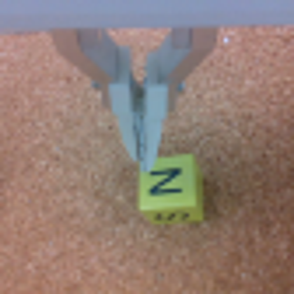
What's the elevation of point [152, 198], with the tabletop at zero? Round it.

3 centimetres.

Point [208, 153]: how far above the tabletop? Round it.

0 centimetres.

